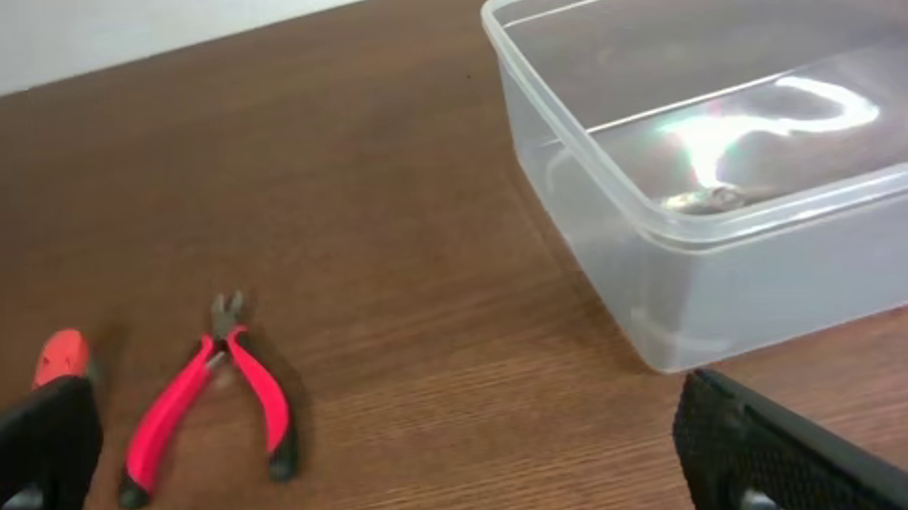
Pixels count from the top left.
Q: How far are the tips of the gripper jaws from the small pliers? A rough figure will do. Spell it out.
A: Twenty-two centimetres
